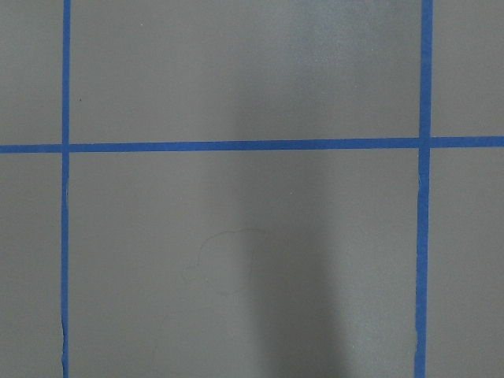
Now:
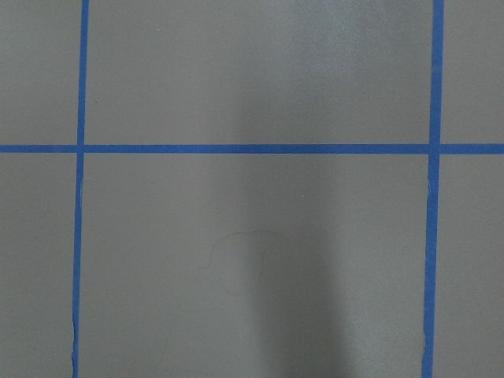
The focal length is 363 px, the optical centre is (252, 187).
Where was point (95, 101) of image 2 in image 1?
[79, 100]
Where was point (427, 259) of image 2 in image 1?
[418, 255]
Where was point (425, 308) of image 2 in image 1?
[417, 305]
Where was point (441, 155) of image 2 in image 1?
[431, 149]
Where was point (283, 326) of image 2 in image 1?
[273, 325]
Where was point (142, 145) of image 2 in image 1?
[128, 143]
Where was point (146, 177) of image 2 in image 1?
[133, 176]
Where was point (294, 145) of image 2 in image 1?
[282, 141]
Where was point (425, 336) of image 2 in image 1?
[418, 334]
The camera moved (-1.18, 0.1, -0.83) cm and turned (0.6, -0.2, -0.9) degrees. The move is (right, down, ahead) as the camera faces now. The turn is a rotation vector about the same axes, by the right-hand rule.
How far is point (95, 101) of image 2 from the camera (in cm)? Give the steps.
In image 1: (79, 100)
Lens distortion: small
Without the rotation = (79, 100) rotated by (-0.6, 0.2, 0.9) degrees = (82, 101)
Parallax in x = 82 - 95 = -13 px
Pixels from centre = 82 - 252 = -170 px
Depth = (focal length * move right - pixels from centre * move ahead) / parallax = (363 * (-1.18) - (-170) * (-0.83)) / (-13) = (-428.34 - 141.1) / (-13) = -569.44 / (-13) = 43.8 cm
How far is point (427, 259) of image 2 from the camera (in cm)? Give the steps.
In image 1: (418, 255)
Lens distortion: small
Without the rotation = (418, 255) rotated by (-0.6, 0.2, 0.9) degrees = (419, 262)
Parallax in x = 419 - 427 = -8 px, too small to triangulate
Estimated depth ≈ 36.3 cm
